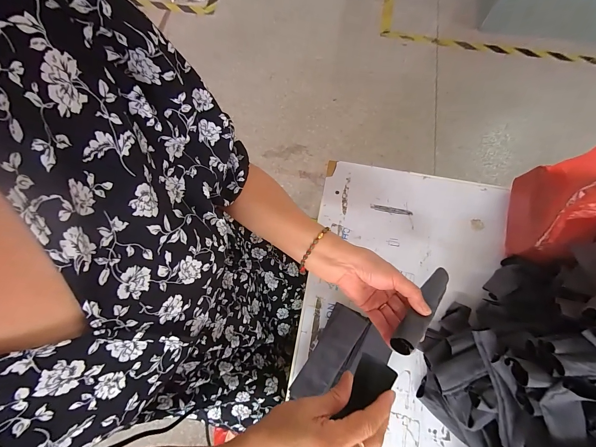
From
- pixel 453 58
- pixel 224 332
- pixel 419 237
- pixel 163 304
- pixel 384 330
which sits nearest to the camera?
pixel 163 304

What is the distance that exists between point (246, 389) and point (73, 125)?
0.471 metres

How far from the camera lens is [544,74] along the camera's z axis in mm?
1550

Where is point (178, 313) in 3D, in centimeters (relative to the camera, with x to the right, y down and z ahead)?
(-11.8, 8.9, 26.6)

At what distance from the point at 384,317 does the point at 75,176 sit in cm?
35.8

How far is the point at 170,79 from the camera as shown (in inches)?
8.82

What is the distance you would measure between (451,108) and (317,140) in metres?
0.846

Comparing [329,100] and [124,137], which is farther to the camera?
[329,100]

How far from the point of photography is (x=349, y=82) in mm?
1617

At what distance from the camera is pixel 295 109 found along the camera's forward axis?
1.552 meters

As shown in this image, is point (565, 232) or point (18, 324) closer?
point (18, 324)

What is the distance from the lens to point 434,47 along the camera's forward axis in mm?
1738

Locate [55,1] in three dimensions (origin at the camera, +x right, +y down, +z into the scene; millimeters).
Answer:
(-150, -137, 166)

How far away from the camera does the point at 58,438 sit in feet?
0.668

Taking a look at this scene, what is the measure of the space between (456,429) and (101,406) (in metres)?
0.472

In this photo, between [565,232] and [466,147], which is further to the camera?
[466,147]

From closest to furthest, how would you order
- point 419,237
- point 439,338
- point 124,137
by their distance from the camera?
point 124,137 → point 439,338 → point 419,237

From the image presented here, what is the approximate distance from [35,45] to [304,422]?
344 mm

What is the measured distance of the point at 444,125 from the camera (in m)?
1.542

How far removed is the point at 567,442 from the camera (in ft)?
1.015

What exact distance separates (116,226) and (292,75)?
1.667 m

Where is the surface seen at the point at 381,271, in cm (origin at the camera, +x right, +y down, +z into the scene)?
(10.5, 6.0, 34.0)

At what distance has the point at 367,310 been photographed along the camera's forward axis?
363mm
